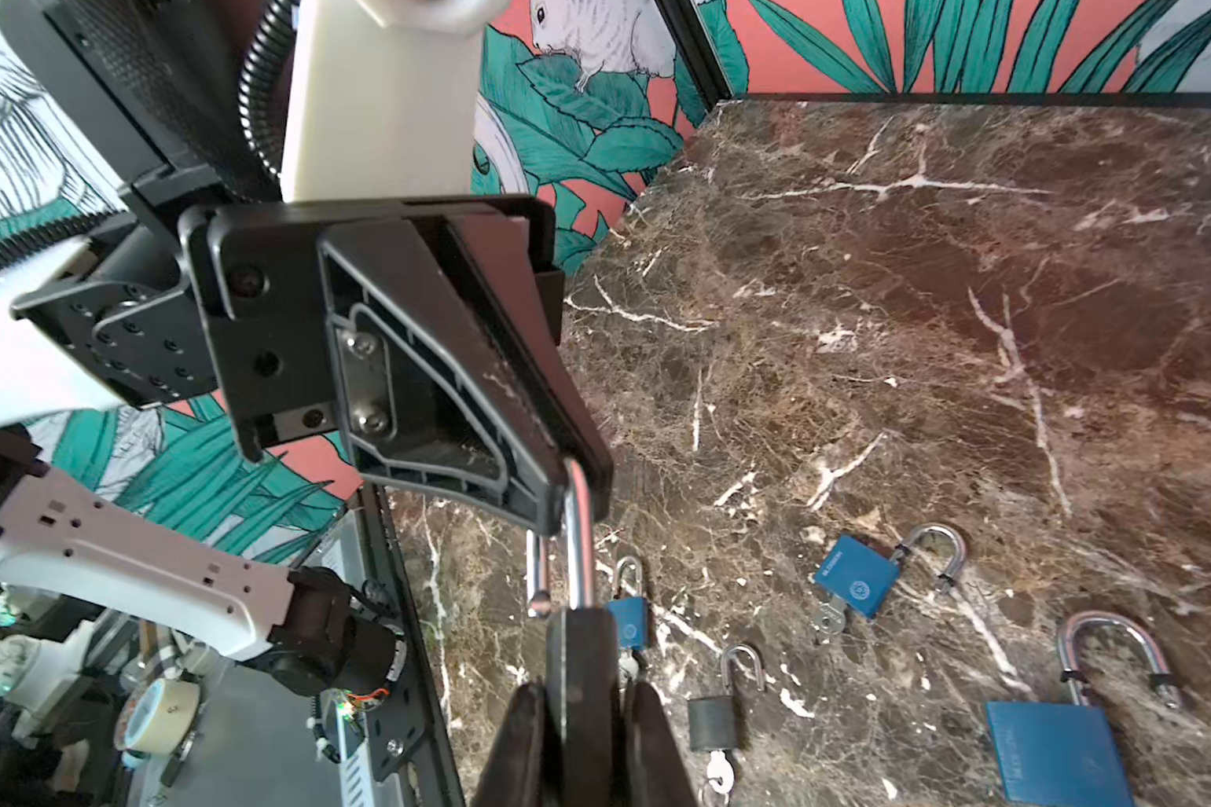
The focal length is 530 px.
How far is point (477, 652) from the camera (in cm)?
49.5
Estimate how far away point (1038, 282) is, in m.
0.361
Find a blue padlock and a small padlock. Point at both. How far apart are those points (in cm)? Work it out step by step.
Blue padlock: pixel (1057, 750), depth ≈ 23.9 cm
Small padlock: pixel (633, 622), depth ≈ 40.1 cm
Gap in the image plane ≈ 17.5 cm
Depth gap = 40.1 − 23.9 = 16.2 cm
Distance = √(gap in the image plane² + depth gap²) = √(17.5² + 16.2²) = 23.8 cm
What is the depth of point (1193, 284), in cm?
30.8
